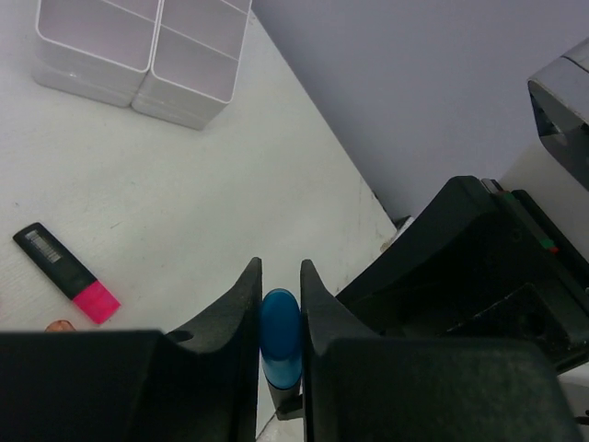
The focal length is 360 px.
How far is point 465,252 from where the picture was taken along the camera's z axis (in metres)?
0.149

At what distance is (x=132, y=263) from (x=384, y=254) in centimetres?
29.3

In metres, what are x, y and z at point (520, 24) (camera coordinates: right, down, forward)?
(0.284, -0.257, 0.457)

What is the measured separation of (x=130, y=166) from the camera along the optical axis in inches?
15.47

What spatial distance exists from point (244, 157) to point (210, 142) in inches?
2.02

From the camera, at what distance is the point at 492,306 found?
0.125 meters

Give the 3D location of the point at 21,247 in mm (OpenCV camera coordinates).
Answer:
(-240, 20, 306)

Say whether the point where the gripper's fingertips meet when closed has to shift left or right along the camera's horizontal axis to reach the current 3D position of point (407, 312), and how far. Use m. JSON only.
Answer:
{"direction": "right", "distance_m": 0.063}

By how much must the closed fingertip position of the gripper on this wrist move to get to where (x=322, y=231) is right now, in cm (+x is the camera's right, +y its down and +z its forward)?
(4.2, -1.2, 40.0)

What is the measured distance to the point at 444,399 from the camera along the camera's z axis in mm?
30

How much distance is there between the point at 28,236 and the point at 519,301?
1.185 ft

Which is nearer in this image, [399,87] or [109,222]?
[109,222]

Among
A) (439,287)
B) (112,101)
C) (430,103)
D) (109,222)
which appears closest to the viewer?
(439,287)

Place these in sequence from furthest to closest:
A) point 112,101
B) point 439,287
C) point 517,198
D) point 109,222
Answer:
point 112,101, point 109,222, point 439,287, point 517,198

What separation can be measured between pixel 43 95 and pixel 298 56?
0.425 metres

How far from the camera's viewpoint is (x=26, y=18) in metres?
0.369

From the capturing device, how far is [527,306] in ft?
0.374

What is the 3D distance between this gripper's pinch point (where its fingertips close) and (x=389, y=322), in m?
0.072

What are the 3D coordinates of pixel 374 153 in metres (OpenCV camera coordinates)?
(0.137, -0.131, 0.667)

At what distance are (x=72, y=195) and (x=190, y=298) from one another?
15.7 centimetres

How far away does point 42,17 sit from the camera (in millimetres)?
311

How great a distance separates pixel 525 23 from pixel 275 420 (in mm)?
577

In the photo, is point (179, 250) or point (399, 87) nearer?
point (179, 250)

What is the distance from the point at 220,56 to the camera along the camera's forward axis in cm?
40.5

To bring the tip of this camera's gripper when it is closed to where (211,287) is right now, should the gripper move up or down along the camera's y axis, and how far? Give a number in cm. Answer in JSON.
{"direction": "down", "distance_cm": 4.9}

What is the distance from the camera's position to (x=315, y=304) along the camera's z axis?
3.76 inches
